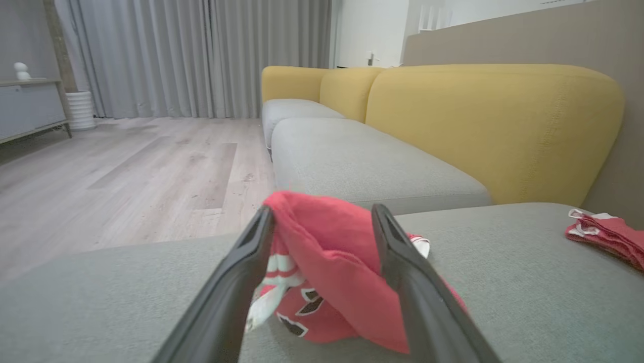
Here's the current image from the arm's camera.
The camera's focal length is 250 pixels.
The distance from the camera to the spot at pixel [301, 146] is 93.3 cm.
The actual distance between the yellow backrest at [493, 126] and the spot at pixel [301, 146] is close to 62.8 cm.
The distance from the camera to the yellow backrest at [493, 126] is 75.1 cm.
Seen from the camera, the spot at pixel [266, 102] lies at a depth of 247.6 cm.
Checking the spot at pixel [538, 152] against the spot at pixel [186, 30], the one with less depth is the spot at pixel [538, 152].
The spot at pixel [55, 326] sits 21.2 cm from the camera.
The camera sees the spot at pixel [155, 332] at a depth of 21.2 cm.
The spot at pixel [549, 350] sits 20.7 cm from the camera.
